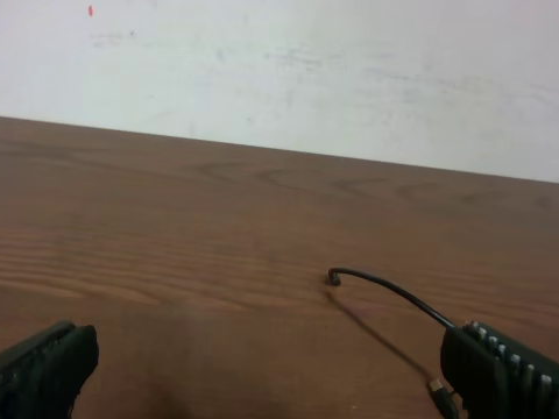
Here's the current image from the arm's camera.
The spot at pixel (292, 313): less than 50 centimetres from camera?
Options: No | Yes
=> Yes
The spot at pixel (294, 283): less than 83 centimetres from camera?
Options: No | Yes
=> Yes
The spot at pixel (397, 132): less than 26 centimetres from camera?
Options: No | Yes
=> No
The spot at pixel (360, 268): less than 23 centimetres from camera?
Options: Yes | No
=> No
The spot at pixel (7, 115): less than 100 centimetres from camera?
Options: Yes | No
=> Yes
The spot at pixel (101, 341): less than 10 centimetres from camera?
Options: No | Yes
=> No
